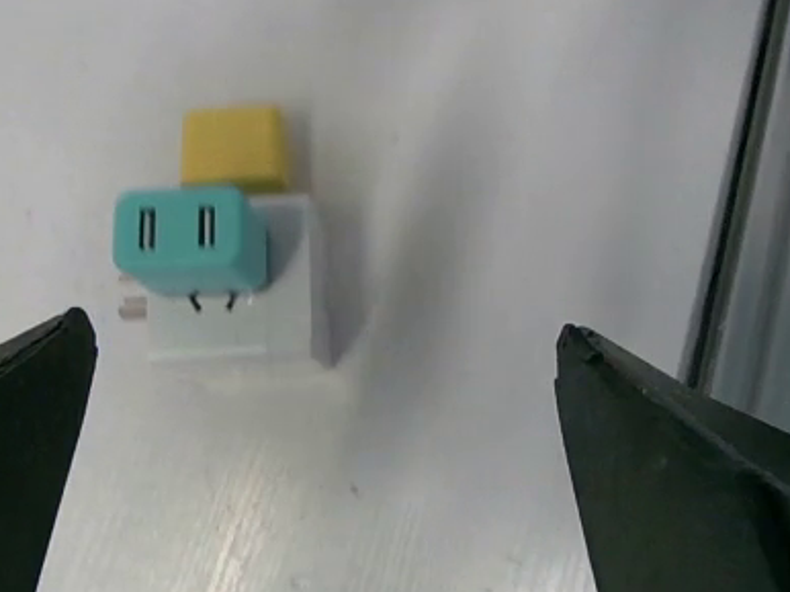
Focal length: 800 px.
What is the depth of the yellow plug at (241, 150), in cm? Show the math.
True size ~ 4.2 cm
Edges: (183, 150), (289, 150)
Size in the image = 289 - 183 = 106 px
Distance = focal length * true size / size in the image = 800 * 4.2 / 106 = 31.7 cm
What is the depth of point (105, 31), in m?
0.370
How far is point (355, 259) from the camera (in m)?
0.338
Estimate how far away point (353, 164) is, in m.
0.347
